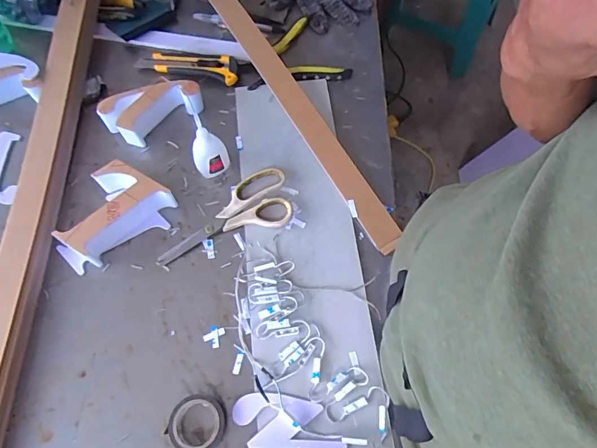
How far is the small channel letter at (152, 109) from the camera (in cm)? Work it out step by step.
Edges: (100, 118), (201, 92)
Real span ≈ 14.8 cm
Apparent span = √((201 − 100)² + (118 − 92)²) = 104 px
Focal length ≈ 430 px
Depth = focal length × real span ÷ apparent span = 430 × 14.8 ÷ 104 = 61.2 cm
